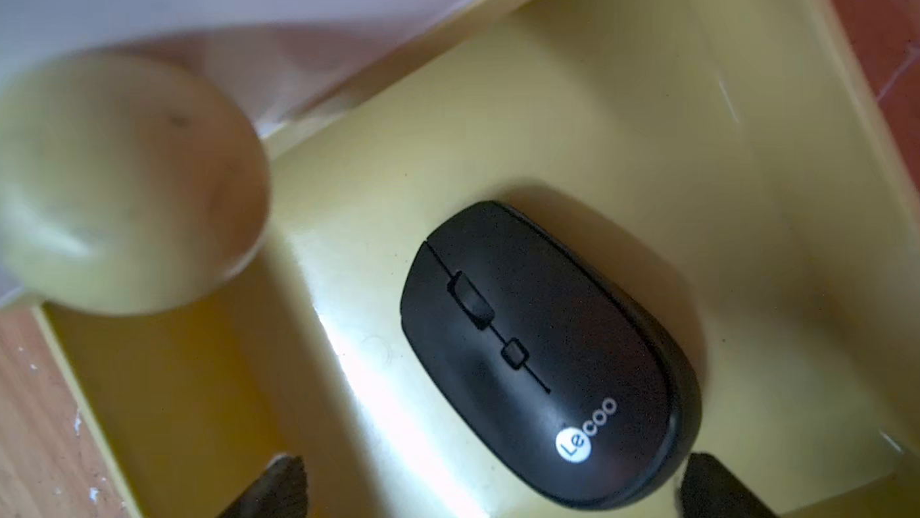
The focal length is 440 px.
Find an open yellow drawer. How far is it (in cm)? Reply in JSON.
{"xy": [757, 145], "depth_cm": 13.2}
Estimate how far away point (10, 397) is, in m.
0.209
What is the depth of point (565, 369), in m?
0.121
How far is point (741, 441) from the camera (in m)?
0.141
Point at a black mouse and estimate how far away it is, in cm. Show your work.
Position in the image: (542, 357)
Endpoints: (480, 440), (610, 283)
Apparent span = sqrt((610 - 480)^2 + (440 - 283)^2) = 204 px
Real span ≈ 5.8 cm
Distance = focal length * real span / apparent span = 440 * 5.8 / 204 = 12.5 cm
